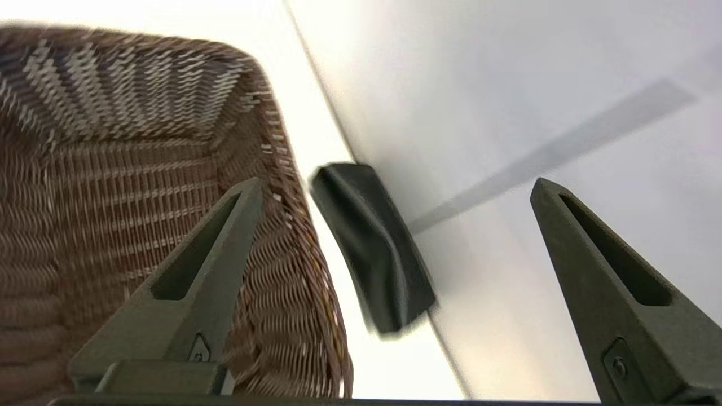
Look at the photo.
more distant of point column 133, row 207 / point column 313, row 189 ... Point column 313, row 189.
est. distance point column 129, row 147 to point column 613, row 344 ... 42.4 centimeters.
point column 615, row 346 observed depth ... 7.6 centimeters.
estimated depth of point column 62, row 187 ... 33.0 centimeters.
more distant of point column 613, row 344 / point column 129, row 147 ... Point column 129, row 147.
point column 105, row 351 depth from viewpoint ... 6.2 centimeters.
